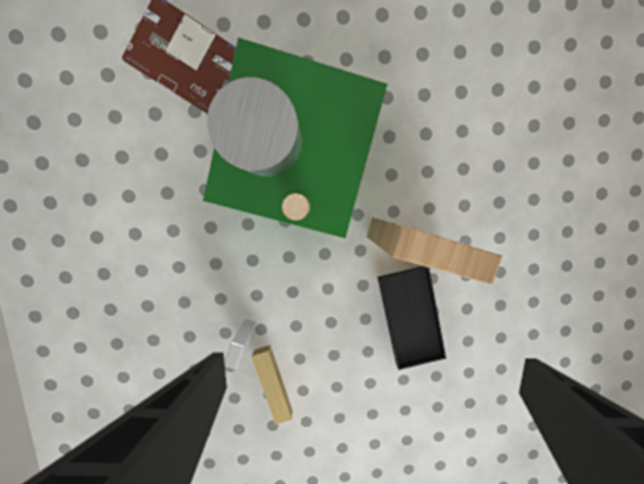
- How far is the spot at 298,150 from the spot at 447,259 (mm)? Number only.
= 105
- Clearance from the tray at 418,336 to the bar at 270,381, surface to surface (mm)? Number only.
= 99
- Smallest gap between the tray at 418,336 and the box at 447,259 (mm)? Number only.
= 9
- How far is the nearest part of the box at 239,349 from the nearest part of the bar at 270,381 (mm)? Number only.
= 8
